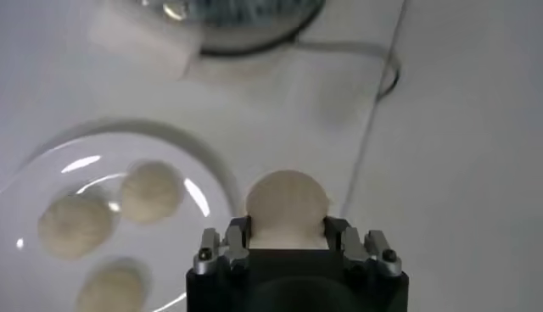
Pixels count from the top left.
> depth from camera for point 432,133
Roughly 550 millimeters.
> point 53,114 or point 423,101 nearer to camera
Point 53,114.
> 300 millimeters: is point 246,141 farther than that from the camera?
Yes.
> ok so point 381,172 and point 177,169, which one is further away from the camera in this shot
Point 381,172.
> distance camera point 70,183
Roughly 374 millimeters.
